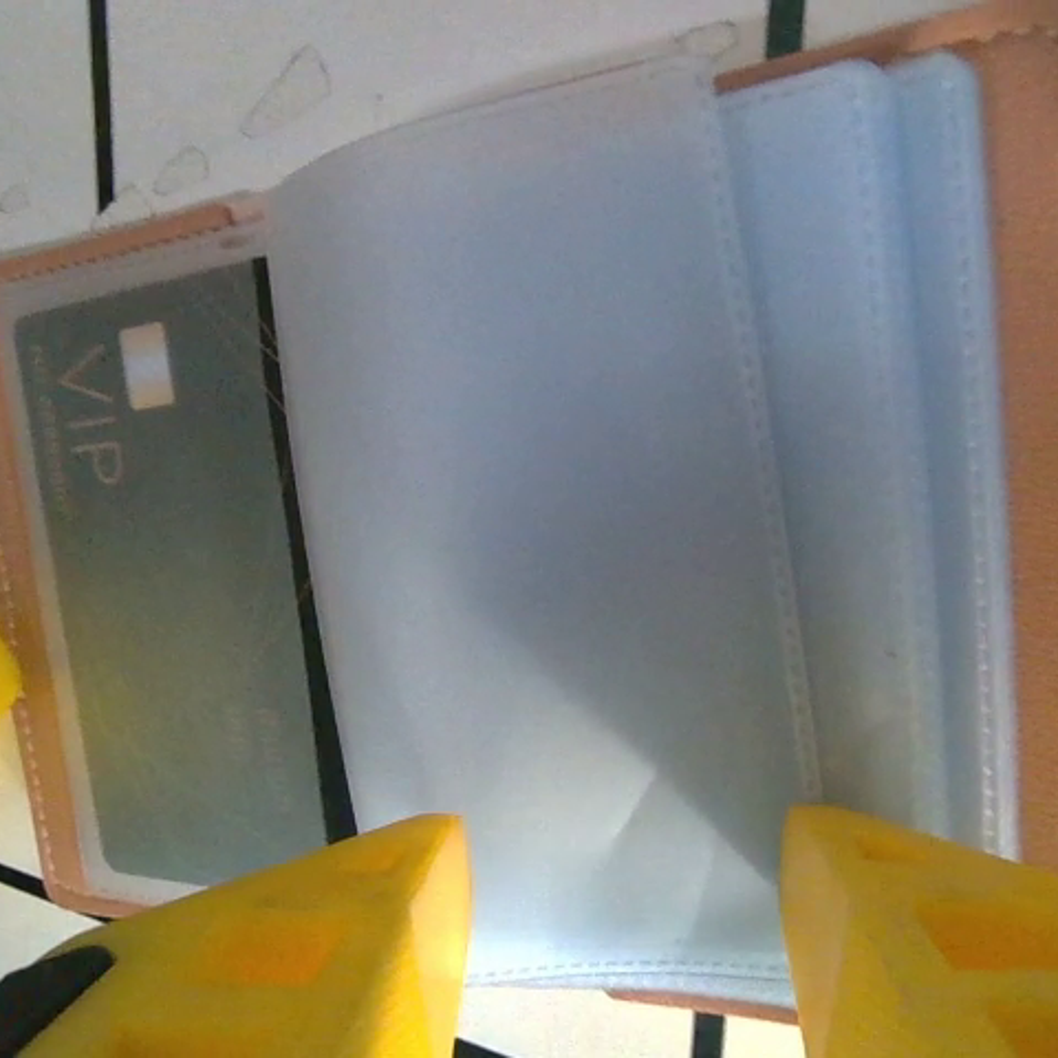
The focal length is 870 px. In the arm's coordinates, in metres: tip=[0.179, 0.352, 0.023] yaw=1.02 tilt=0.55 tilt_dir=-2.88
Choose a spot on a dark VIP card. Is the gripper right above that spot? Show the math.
Dark VIP card: at (150, 384)
Spot straight below the gripper: (634, 846)
Gap right in the image ~ -0.068 m
Gap up in the image ~ 0.054 m
Image right, in the arm's axes = (cos(yaw), sin(yaw)) = (cos(1.02), sin(1.02)) = (0.523, 0.852)
Image up, in the arm's axes = (-sin(yaw), cos(yaw)) = (-0.852, 0.523)
Move = gap right * image right + gap up * image up = -0.068 * (0.523, 0.852) + 0.054 * (-0.852, 0.523) = (-0.082, -0.030) m
Target = tip + move = (0.179, 0.352) + (-0.082, -0.030) = (0.097, 0.322) m
Distance to move = sqrt((-0.082)**2 + (-0.030)**2) = 0.087 m
Lined up (within 0.02 m)? 0.087 >= 0.02, so no
